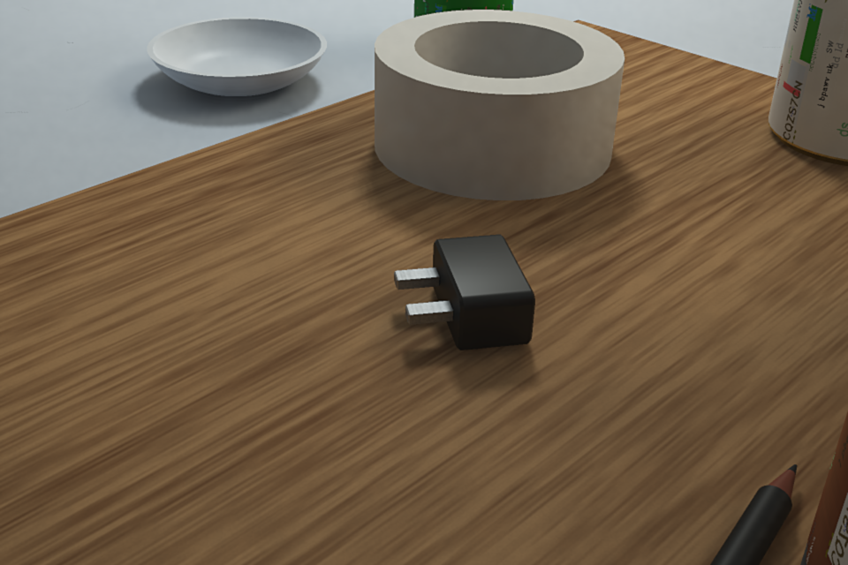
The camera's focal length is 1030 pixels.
Comparing the charger @ (474, 292) with pixel (120, 259), the nearer to the camera is the charger @ (474, 292).
The Euclidean distance from the charger @ (474, 292) to the bowl @ (237, 54) measures 11.6 inches.
In this image, the depth of the bowl @ (237, 54) is roughly 22.6 inches.
